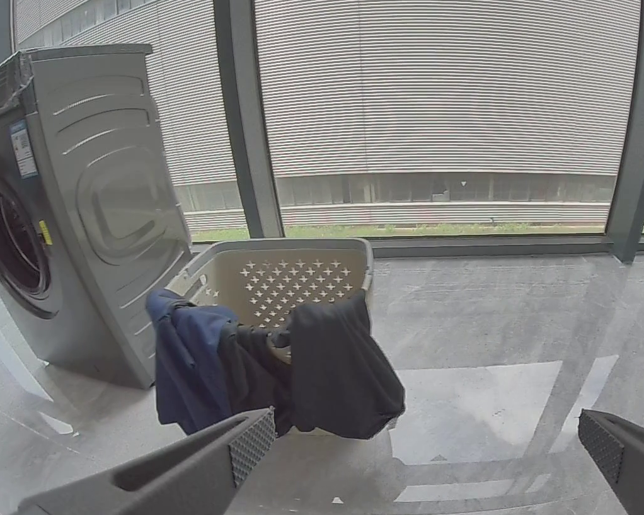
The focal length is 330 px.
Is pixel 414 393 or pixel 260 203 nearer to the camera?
pixel 414 393

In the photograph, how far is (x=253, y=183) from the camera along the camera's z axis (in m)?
1.182

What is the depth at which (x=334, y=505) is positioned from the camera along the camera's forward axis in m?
0.532

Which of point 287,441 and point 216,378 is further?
point 287,441

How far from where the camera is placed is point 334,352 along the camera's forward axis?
18.07 inches

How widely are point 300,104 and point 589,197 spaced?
1208 millimetres

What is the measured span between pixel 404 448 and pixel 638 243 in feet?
3.923

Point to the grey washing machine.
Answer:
[64,195]

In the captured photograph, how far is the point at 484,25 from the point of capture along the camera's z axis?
2.800ft

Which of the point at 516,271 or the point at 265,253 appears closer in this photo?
the point at 265,253

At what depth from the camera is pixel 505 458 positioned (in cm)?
51.7

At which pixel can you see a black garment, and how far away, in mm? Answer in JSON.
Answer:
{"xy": [334, 371], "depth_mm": 467}

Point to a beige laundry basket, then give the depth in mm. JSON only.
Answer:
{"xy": [283, 269], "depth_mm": 755}

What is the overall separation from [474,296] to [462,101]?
27.10 inches

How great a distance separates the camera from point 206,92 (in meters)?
1.189

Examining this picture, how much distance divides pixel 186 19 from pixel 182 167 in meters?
0.584

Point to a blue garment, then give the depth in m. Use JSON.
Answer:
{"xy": [186, 359], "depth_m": 0.521}

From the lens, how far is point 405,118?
42.76 inches

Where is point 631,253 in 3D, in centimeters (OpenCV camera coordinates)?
(120.7, -0.9, 92.3)

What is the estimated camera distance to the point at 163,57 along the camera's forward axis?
115.4cm

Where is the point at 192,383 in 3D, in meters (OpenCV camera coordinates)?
(-0.228, 0.211, 0.551)
